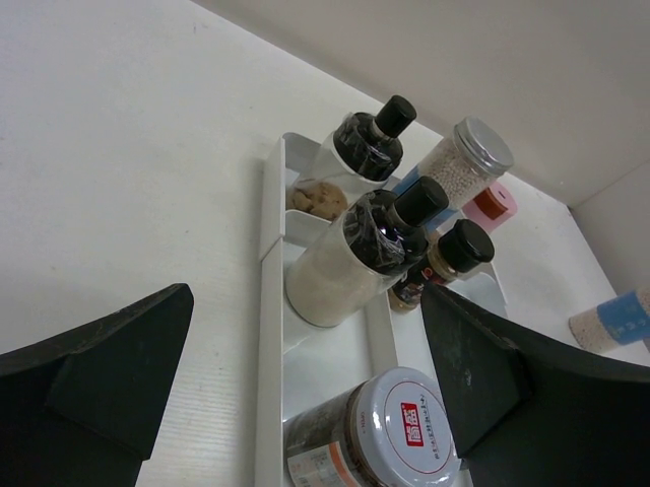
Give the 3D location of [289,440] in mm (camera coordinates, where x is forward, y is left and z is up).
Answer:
(252, 18, -123)

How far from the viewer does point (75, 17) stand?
0.38 m

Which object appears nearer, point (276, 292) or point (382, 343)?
point (276, 292)

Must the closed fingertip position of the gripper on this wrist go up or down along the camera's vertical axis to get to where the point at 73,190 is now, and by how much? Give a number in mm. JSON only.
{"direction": "up", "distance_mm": 59}

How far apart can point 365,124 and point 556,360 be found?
0.27m

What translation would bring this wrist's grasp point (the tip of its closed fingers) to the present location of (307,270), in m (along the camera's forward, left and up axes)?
(0.147, 0.003, 0.001)

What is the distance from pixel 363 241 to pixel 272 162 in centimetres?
16.3

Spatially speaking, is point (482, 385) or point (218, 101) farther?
point (218, 101)

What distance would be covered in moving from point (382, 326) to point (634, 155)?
763mm

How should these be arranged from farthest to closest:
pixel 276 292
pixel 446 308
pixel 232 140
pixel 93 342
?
pixel 232 140 > pixel 276 292 > pixel 446 308 > pixel 93 342

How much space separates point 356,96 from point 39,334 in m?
0.52

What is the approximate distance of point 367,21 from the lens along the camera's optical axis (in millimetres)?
563

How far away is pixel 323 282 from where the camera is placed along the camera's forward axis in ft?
0.94

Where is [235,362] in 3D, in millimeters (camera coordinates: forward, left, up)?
(274, 57, -79)

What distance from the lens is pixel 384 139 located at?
311 mm

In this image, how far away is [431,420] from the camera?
0.21m

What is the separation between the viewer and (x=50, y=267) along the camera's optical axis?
24.6 cm

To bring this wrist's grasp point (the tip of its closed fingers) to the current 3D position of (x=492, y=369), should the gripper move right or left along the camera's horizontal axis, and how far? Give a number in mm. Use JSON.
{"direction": "right", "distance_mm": 45}

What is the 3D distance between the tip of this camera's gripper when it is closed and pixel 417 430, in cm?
10.5

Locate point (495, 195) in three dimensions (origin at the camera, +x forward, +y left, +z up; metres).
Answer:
(0.386, -0.174, 0.053)

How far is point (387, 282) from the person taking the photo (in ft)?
0.89

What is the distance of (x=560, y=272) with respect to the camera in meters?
0.64

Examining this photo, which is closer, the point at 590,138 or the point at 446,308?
the point at 446,308

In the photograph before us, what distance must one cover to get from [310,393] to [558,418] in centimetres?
24.0

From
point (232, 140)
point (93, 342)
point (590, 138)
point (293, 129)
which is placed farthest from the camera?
point (590, 138)

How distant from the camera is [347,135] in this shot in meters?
0.31

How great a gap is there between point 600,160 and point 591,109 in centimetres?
14.7
